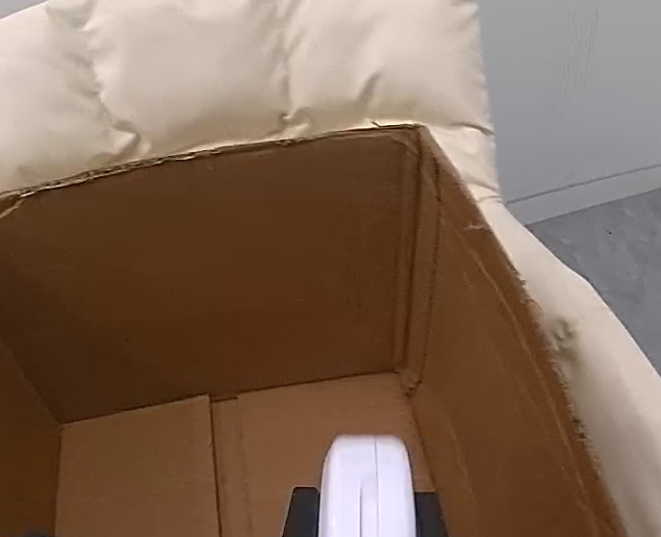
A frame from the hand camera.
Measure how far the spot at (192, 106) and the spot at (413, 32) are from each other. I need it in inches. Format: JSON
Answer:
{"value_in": 7.8}
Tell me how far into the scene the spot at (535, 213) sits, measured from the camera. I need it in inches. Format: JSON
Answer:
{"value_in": 51.9}
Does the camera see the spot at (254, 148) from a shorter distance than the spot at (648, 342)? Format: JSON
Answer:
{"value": true}
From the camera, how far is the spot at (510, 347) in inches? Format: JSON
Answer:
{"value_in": 10.1}
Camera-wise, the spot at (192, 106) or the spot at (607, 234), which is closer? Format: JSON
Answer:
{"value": "spot at (192, 106)"}
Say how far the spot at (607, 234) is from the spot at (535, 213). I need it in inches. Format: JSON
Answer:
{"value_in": 7.2}
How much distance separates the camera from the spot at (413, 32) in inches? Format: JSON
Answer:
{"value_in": 18.6}
